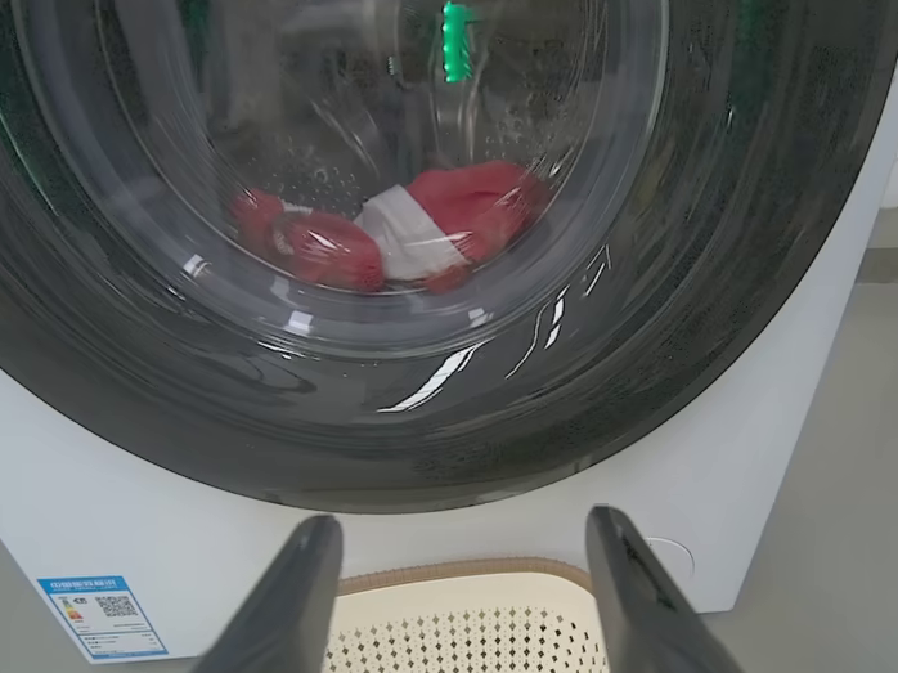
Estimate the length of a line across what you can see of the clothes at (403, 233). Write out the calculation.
Actual size ≈ 18.7 cm
Edges: (257, 251), (534, 218)
Size in the image = √((534 - 257)² + (251 - 218)²) = 279 px
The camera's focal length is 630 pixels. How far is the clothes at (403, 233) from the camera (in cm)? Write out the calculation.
Distance = focal length · actual size / size in the image = 630 · 18.7 / 279 = 42.2 cm
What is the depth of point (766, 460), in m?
0.460
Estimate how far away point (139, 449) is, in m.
0.364
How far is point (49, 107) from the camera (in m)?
0.298
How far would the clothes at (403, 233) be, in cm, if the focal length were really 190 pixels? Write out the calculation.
Distance = focal length · actual size / size in the image = 190 · 18.7 / 279 = 12.7 cm
